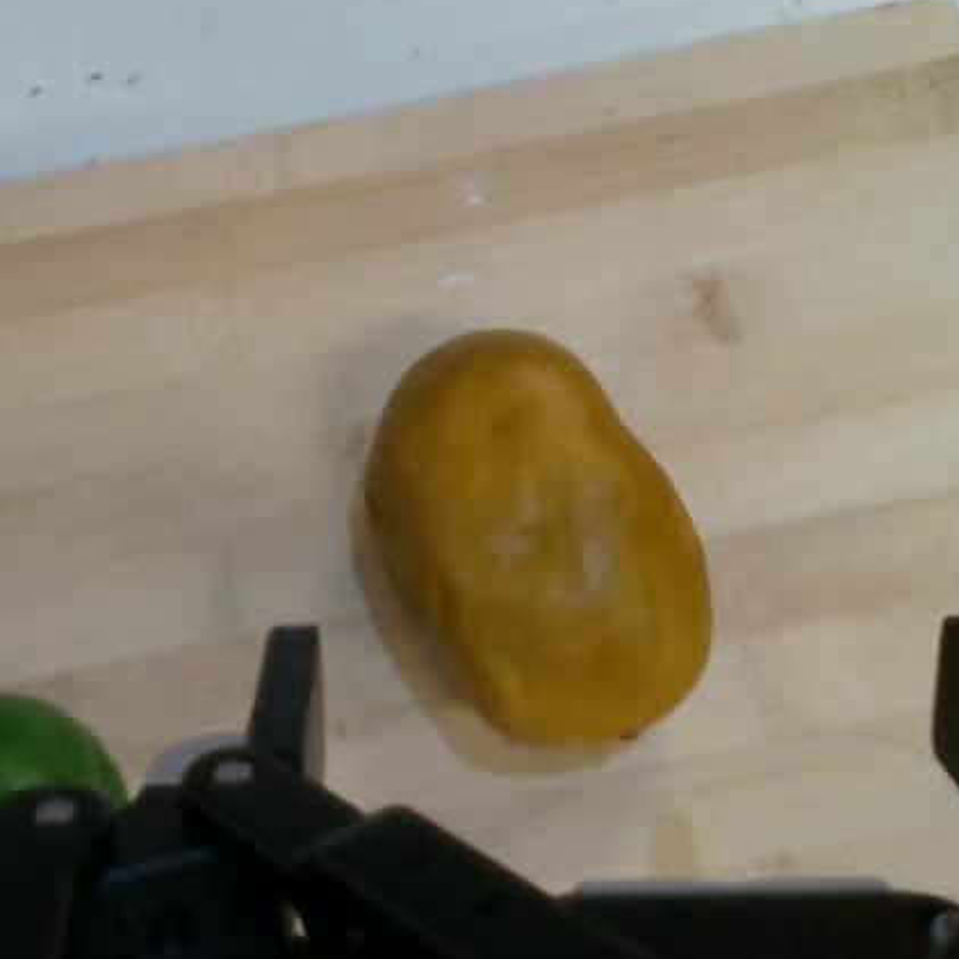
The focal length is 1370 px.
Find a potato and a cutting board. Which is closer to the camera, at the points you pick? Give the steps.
Potato: pixel (529, 527), depth ≈ 28.2 cm
Cutting board: pixel (28, 436), depth ≈ 35.4 cm
Compare the depths: 28.2 < 35.4
Closer: potato
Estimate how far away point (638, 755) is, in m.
0.316
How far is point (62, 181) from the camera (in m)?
0.384
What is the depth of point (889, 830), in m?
0.307
